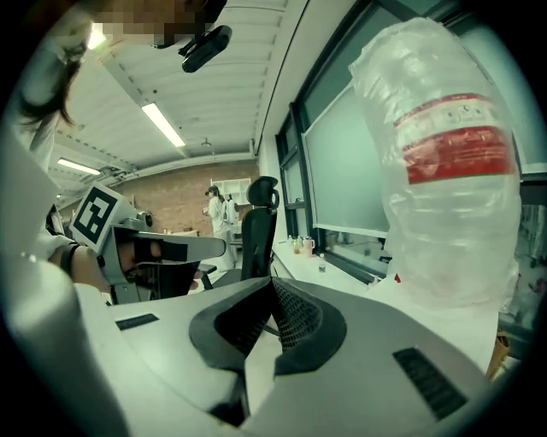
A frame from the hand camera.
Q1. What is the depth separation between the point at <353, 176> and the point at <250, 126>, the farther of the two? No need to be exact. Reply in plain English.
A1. Roughly 55 inches.

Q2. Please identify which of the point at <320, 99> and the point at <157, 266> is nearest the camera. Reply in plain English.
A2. Pretty sure it's the point at <157, 266>.

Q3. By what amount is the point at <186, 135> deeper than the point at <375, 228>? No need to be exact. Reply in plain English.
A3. Estimated 51 inches.

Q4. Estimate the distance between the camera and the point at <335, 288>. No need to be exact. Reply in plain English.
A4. 35 inches, roughly.

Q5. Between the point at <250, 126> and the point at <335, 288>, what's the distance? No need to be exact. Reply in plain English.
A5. Roughly 117 inches in a straight line.

